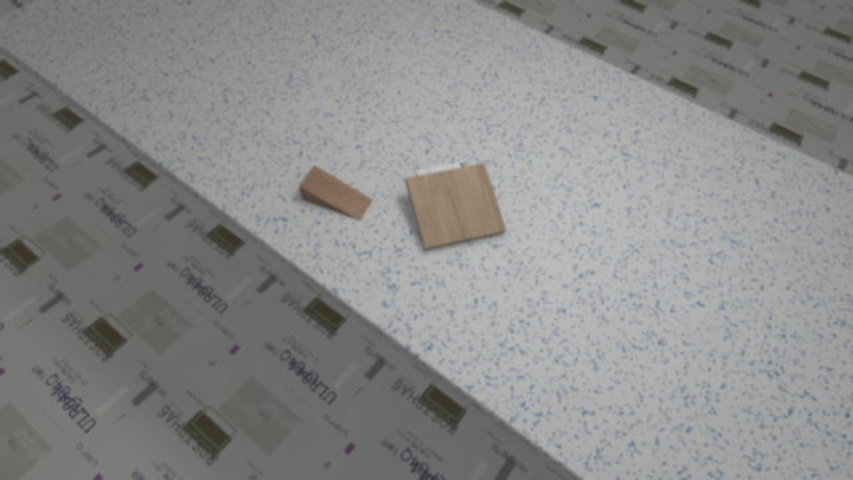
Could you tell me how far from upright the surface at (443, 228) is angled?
73°
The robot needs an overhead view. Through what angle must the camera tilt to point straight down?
35°
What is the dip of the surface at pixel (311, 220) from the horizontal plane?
0°
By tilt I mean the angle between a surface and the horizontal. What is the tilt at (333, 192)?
19°
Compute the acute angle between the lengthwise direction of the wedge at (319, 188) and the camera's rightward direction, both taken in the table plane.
22°
